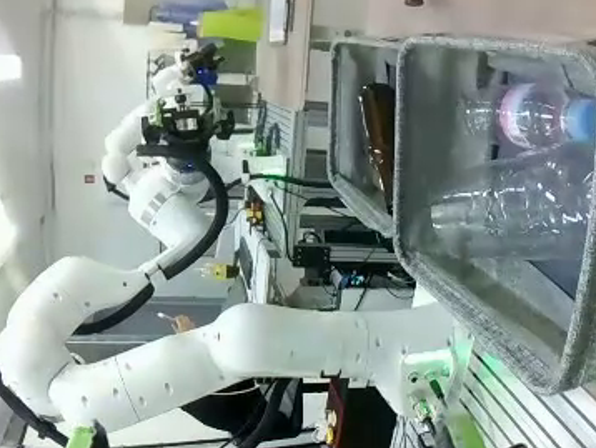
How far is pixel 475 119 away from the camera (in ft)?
1.861

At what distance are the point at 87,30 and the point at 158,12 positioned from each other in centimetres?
79.9

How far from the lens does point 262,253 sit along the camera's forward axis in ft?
8.449

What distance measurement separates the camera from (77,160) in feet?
17.845

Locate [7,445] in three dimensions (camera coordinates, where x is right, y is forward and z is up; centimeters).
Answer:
(-201.0, 362.4, -151.7)

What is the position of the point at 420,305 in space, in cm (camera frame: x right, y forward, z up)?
(21.5, 102.9, -14.0)

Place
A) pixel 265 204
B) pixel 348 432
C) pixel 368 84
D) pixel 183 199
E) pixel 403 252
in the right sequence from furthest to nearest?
pixel 265 204
pixel 348 432
pixel 183 199
pixel 368 84
pixel 403 252

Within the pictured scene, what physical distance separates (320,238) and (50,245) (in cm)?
392.9

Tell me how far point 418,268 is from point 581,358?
240mm

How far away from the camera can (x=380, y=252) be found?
248.5cm

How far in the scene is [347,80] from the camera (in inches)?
34.66

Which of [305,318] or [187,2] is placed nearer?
[305,318]

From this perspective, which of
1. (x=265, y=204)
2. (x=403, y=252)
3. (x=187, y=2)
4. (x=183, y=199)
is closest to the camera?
(x=403, y=252)

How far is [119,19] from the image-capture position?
17.548 feet

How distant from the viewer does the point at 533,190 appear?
1.353 feet

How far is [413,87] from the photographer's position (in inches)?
21.91

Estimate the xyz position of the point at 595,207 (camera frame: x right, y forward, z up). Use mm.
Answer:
(166, 309, 12)

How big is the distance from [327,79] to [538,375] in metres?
2.053

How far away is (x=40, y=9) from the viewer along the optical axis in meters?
4.972

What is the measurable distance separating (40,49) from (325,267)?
13.140ft

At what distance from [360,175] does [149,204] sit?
41.7 centimetres

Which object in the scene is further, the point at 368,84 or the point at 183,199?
the point at 183,199

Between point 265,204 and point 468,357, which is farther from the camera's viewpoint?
point 265,204
